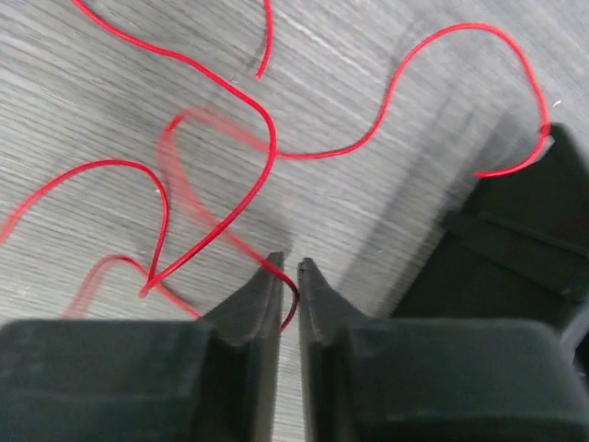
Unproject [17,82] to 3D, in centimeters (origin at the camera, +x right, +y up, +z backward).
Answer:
(-9.1, 4.5, -11.6)

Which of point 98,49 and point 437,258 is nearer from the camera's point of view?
point 98,49

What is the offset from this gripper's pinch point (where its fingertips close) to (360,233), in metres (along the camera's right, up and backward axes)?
(0.033, 0.012, -0.023)

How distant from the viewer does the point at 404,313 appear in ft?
0.596

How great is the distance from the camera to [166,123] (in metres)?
0.133

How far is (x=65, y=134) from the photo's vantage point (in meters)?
0.124

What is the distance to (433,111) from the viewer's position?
0.164m

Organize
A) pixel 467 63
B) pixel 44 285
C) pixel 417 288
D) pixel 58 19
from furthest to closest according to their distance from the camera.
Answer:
1. pixel 417 288
2. pixel 467 63
3. pixel 44 285
4. pixel 58 19

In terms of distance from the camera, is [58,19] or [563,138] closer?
[58,19]

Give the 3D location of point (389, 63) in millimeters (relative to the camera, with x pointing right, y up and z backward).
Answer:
(40, 66, -151)

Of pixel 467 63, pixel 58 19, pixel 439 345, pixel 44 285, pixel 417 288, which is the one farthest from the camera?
pixel 417 288

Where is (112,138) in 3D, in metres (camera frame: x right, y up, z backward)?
(-0.066, 0.030, -0.129)

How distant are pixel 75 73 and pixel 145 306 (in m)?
0.092

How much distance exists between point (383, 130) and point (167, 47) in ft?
0.304

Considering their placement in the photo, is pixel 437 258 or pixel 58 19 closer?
pixel 58 19

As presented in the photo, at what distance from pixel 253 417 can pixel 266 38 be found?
0.125 meters

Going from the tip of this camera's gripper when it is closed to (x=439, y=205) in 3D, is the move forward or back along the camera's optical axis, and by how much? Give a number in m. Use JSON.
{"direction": "forward", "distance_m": 0.032}

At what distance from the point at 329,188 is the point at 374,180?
2.2 centimetres

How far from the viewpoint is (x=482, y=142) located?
0.178 meters

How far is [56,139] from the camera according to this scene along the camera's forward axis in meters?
0.124

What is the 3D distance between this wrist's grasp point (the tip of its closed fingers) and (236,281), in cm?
2.7

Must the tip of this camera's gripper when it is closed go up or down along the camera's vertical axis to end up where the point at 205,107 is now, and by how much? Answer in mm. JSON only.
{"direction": "up", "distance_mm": 61}

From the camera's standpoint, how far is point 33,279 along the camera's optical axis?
0.135m

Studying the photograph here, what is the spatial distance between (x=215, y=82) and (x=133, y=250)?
0.073 metres

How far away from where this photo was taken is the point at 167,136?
134 millimetres

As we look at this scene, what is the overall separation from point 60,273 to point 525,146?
22.4 cm

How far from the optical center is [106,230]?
0.452 feet
